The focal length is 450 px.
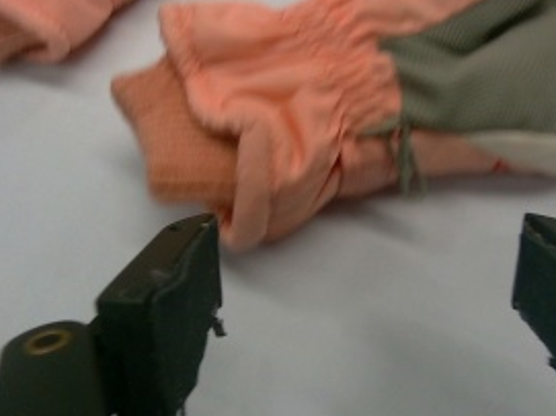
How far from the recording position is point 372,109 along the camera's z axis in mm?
140

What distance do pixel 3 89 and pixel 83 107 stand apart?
0.041 m

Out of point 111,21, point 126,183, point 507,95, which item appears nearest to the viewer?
point 507,95

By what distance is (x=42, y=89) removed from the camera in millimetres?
216

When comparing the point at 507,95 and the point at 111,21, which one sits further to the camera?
the point at 111,21

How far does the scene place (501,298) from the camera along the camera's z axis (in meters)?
0.143

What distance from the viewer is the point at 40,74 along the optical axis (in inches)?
8.70

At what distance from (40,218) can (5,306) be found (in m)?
0.035

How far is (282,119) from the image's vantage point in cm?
13.9

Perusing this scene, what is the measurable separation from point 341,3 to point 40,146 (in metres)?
0.137

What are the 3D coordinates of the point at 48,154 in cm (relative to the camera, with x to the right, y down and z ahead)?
(-9.4, -2.2, 19.7)

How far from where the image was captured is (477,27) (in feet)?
0.467

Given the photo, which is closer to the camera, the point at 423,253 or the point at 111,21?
the point at 423,253

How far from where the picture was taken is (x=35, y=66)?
0.224 meters

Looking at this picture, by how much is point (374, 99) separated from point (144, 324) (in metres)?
0.103

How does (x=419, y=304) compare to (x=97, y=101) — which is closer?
(x=419, y=304)

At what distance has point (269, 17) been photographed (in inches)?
5.86

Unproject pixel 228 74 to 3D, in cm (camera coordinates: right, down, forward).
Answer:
(-1.5, -4.3, 14.6)

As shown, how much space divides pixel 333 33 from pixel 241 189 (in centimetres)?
6.0

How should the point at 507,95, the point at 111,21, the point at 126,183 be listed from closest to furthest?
the point at 507,95 < the point at 126,183 < the point at 111,21

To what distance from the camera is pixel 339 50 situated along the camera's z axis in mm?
145

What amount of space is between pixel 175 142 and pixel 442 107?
0.084 metres

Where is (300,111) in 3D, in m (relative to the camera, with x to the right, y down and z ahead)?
(0.007, -0.030, 0.139)
